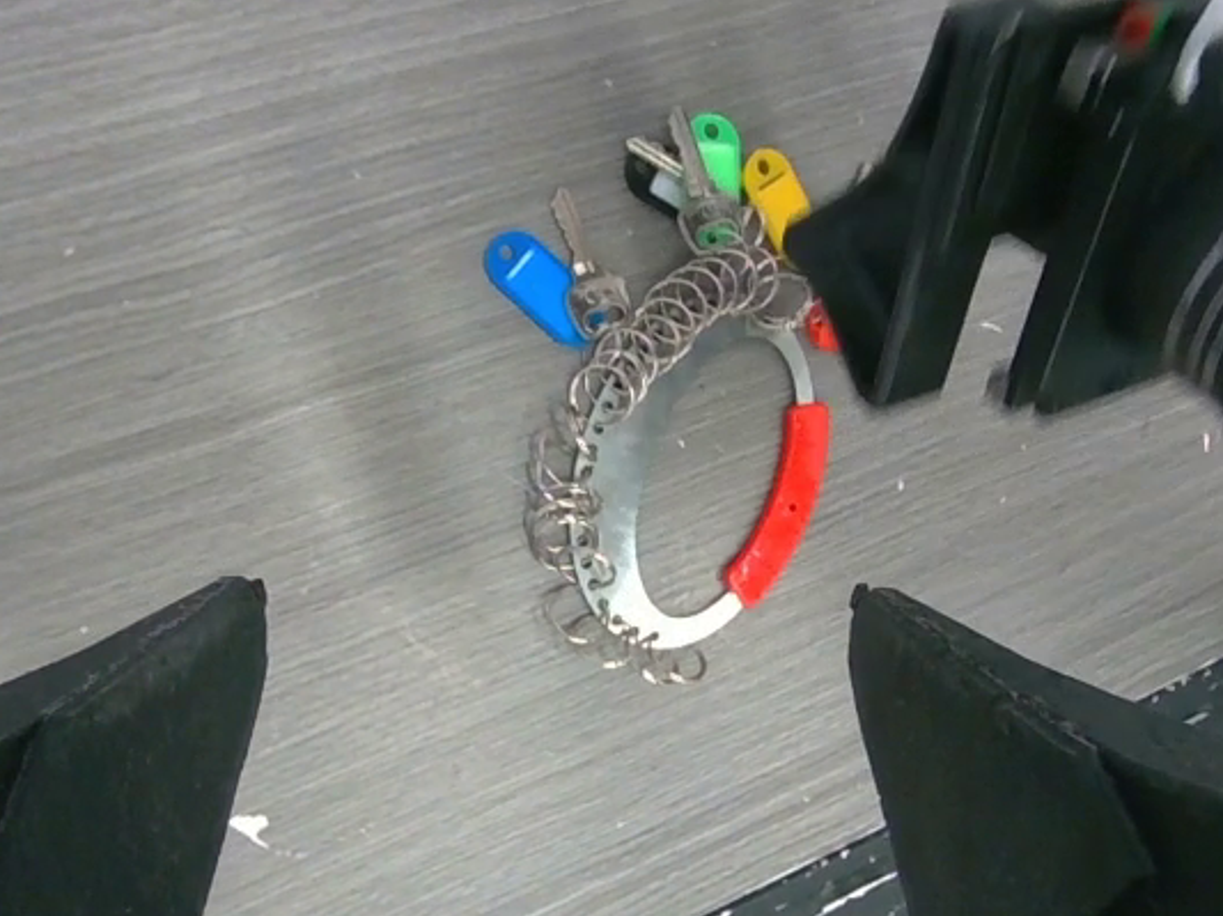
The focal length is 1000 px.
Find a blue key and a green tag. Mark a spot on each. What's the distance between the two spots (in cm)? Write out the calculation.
Blue key: at (526, 269), depth ≈ 34.3 cm
Green tag: at (717, 136), depth ≈ 36.4 cm
Gap in the image plane ≈ 8.7 cm
Depth gap = 36.4 - 34.3 = 2.1 cm
Distance = sqrt(gap in the image plane^2 + depth gap^2) = sqrt(8.7^2 + 2.1^2) = 8.9 cm
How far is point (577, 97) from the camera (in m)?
0.350
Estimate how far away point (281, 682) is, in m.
0.327
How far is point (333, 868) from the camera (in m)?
0.334
